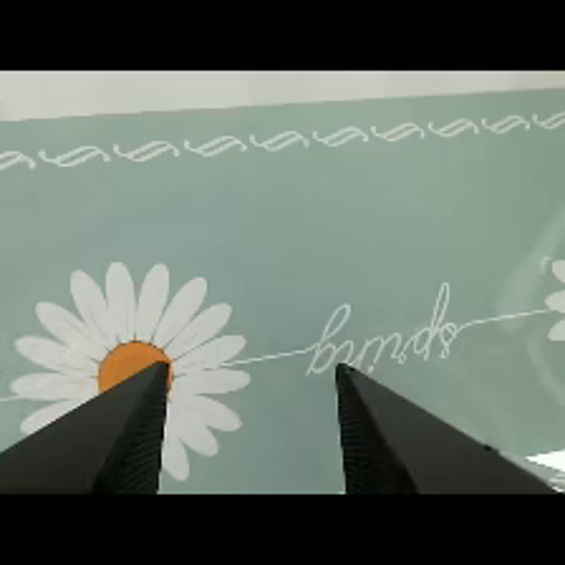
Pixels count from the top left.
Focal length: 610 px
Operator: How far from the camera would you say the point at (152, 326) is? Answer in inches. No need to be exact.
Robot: 12
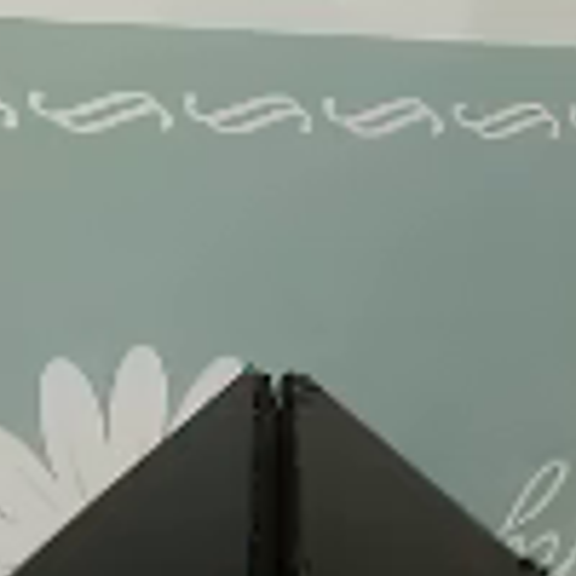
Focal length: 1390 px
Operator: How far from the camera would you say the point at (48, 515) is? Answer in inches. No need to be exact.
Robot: 12
